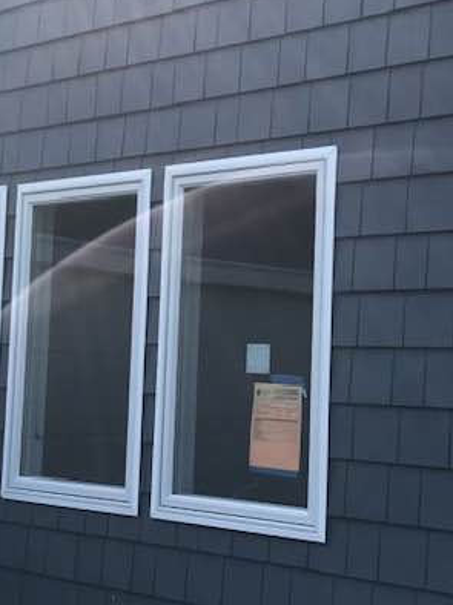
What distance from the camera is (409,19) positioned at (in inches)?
178

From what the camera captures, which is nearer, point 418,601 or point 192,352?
point 418,601

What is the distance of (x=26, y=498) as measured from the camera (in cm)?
574

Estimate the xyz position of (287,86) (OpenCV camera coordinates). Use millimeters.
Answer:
(238, -837, 4889)

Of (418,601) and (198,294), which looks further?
(198,294)

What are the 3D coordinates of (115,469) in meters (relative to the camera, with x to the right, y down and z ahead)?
(-0.48, 0.72, 5.48)

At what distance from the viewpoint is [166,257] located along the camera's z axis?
5.27 metres

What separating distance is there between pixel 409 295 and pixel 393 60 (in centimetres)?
86

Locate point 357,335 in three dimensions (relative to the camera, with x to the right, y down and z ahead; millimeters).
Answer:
(472, 119, 4574)

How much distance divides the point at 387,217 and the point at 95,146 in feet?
5.48

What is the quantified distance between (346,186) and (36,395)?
78.8 inches

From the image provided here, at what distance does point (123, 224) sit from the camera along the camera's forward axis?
554 cm

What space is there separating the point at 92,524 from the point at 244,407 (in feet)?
3.09

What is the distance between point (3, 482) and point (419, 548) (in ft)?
7.52

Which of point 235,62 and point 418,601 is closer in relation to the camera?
point 418,601

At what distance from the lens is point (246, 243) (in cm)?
509

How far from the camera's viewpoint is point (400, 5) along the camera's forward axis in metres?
4.54

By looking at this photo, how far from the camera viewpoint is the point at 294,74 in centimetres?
487

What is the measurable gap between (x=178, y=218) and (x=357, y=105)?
0.99 m

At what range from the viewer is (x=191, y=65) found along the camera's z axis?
17.3ft

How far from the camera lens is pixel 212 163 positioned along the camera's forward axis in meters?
5.12
